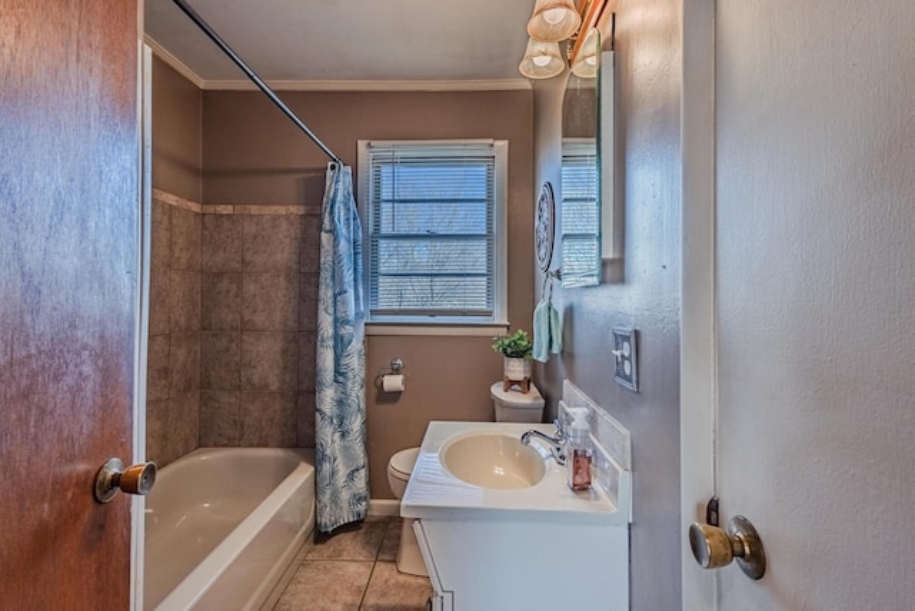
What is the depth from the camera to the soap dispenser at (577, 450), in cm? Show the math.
Edge pixels: (579, 407), (579, 491)
Real size across the view ≈ 23.5 cm
Size in pixels = 491 - 407 = 84 px
Focal length ≈ 420 px
Distance = focal length * real size / size in pixels = 420 * 23.5 / 84 = 117.5 cm
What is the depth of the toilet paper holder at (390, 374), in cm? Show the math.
Edge pixels: (394, 357), (394, 391)
Real size across the view ≈ 19.9 cm
Size in pixels = 391 - 357 = 34 px
Distance = focal length * real size / size in pixels = 420 * 19.9 / 34 = 245.8 cm
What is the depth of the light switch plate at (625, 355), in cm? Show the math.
Edge pixels: (624, 327), (625, 387)
Real size across the view ≈ 14.7 cm
Size in pixels = sqrt((625 - 624)^2 + (387 - 327)^2) = 60 px
Distance = focal length * real size / size in pixels = 420 * 14.7 / 60 = 102.9 cm
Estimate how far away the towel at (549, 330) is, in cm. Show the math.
Edge pixels: (548, 298), (546, 362)
Real size across the view ≈ 26.6 cm
Size in pixels = sqrt((548 - 546)^2 + (362 - 298)^2) = 64 px
Distance = focal length * real size / size in pixels = 420 * 26.6 / 64 = 174.6 cm
